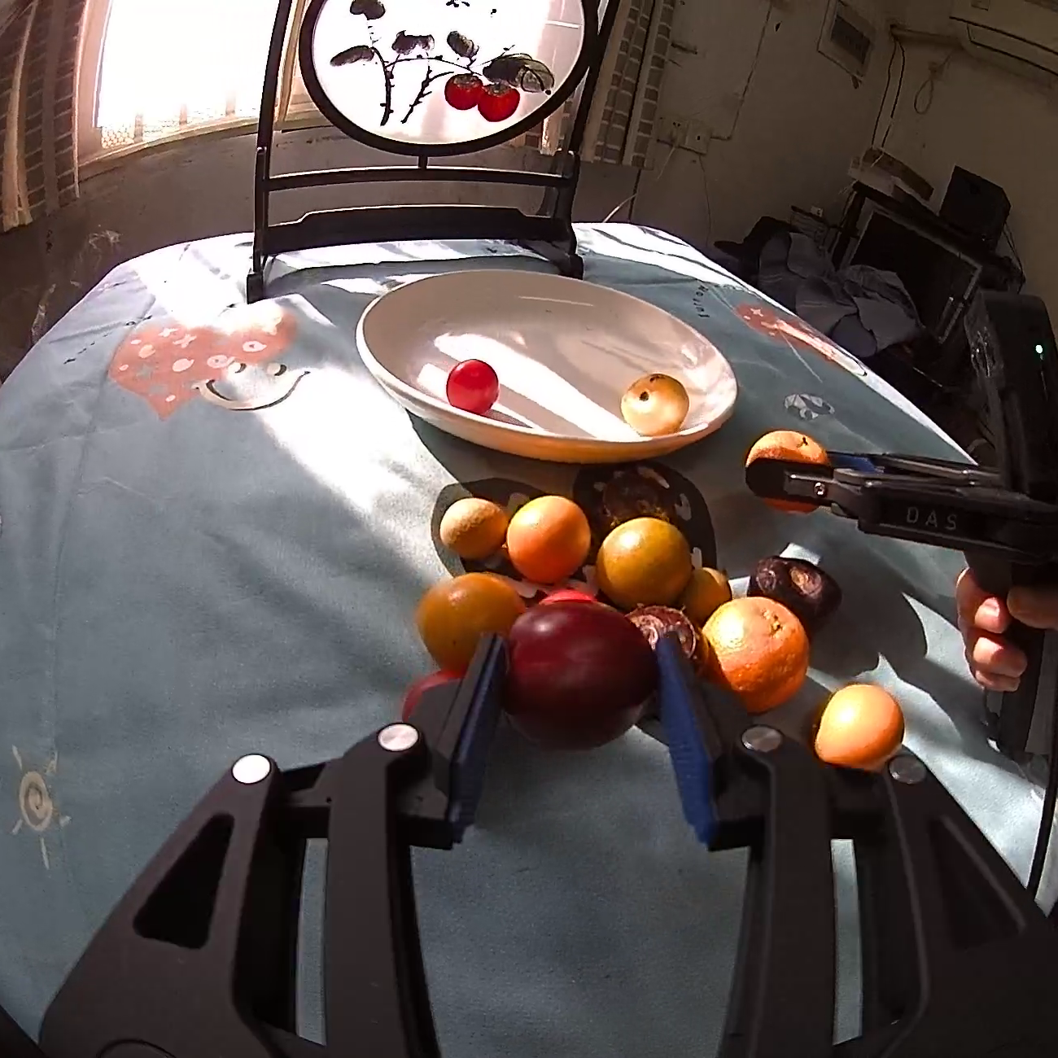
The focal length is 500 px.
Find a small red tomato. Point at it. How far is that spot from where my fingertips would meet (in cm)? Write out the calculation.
Where the fingertips would meet: at (577, 646), depth ≈ 13.1 cm
Small red tomato: at (471, 383), depth ≈ 26.1 cm
Forward = object depth − fingertip depth = 26.1 − 13.1 = 13.0 cm
Right of the fingertips ≈ -5.7 cm
Down from the fingertips ≈ -10.6 cm
Distance = √(forward² + right² + down²) = √(13.0² + (-5.7)² + (-10.6)²) = 17.7 cm
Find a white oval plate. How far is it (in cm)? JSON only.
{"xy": [561, 343], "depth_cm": 37.1}
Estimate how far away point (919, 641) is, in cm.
22.7
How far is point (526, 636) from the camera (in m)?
0.12
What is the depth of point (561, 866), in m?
0.13
